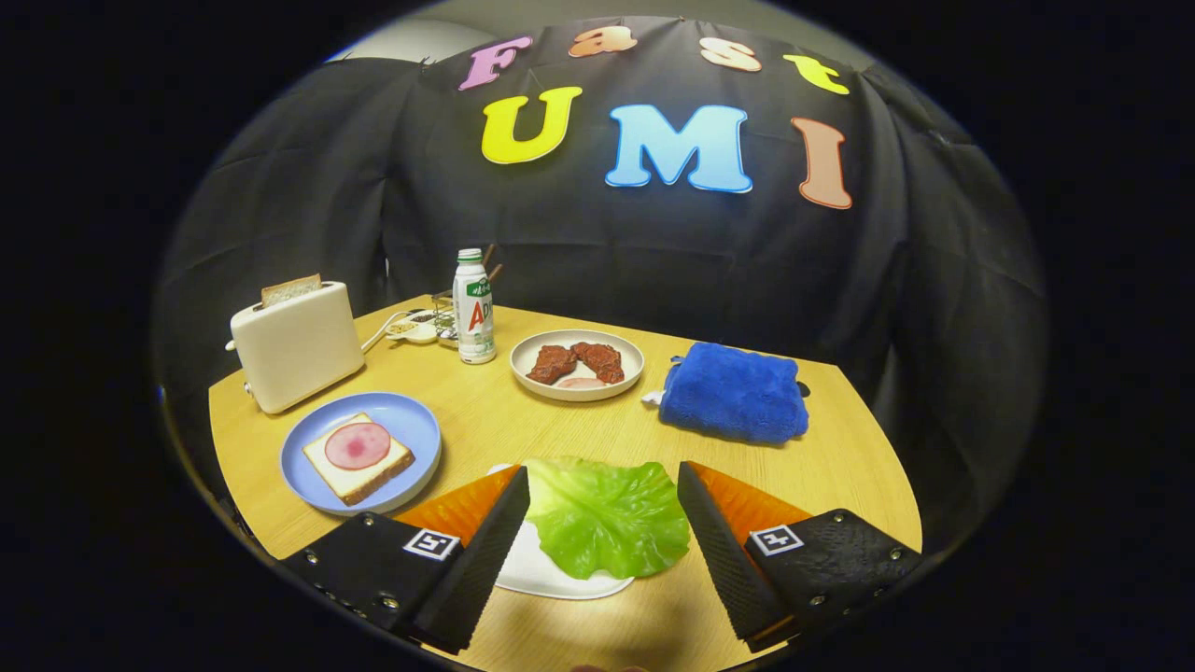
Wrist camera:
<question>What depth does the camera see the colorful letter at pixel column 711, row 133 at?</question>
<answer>52.2 cm</answer>
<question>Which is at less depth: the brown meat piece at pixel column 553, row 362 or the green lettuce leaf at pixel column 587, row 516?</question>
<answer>the green lettuce leaf</answer>
